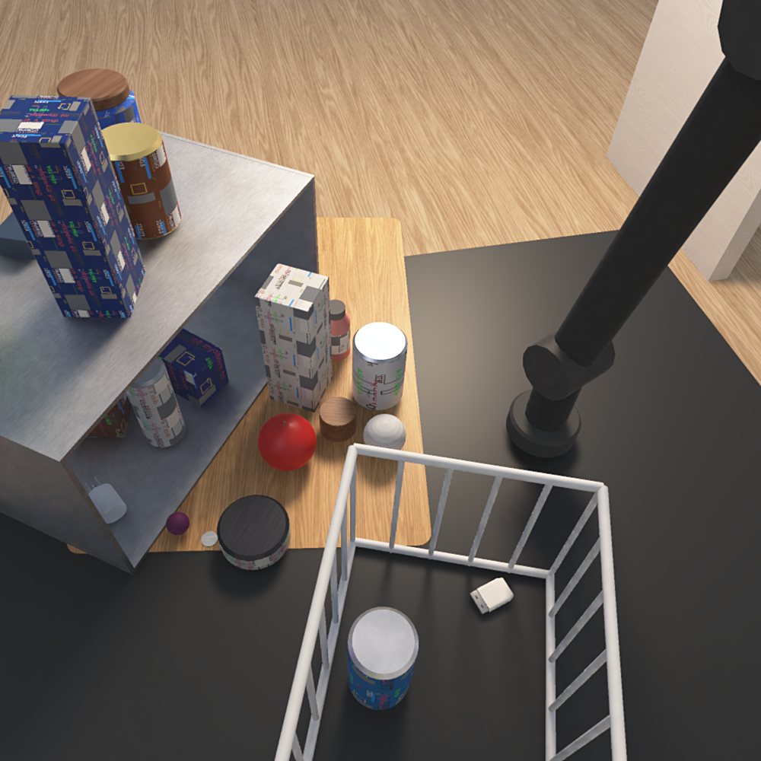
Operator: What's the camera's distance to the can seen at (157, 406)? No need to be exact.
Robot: 79 cm.
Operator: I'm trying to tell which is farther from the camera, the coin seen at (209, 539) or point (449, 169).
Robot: Point (449, 169).
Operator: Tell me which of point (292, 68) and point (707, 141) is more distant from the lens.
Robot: Point (292, 68).
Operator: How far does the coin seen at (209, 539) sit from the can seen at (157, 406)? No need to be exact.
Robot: 17 cm.
